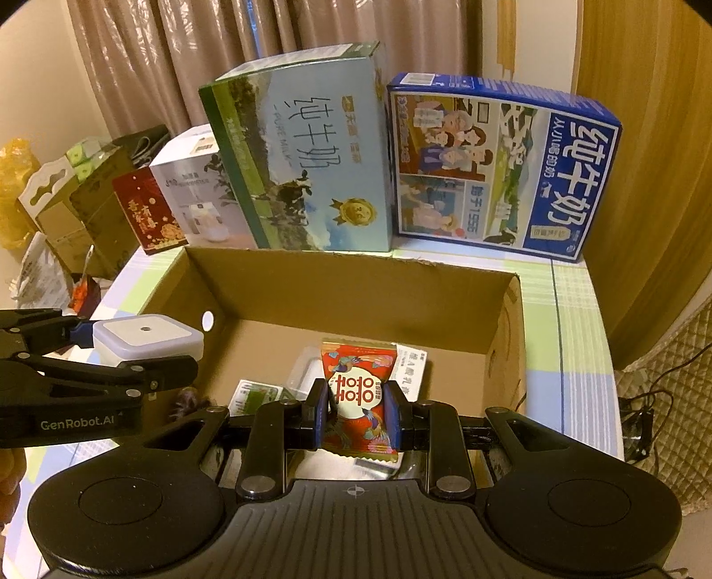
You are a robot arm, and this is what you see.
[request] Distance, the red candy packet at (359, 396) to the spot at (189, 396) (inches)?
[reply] 10.3 inches
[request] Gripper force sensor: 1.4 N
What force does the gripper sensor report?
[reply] 1.4 N
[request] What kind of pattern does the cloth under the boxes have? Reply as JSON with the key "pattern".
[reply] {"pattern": "checked"}
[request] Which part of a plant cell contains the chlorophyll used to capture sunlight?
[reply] The chloroplast contains the chlorophyll that captures sunlight.
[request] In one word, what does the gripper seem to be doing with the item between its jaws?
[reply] Grasping
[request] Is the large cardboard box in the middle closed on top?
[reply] No, the cardboard box is open.
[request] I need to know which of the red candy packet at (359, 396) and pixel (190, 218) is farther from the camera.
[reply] pixel (190, 218)
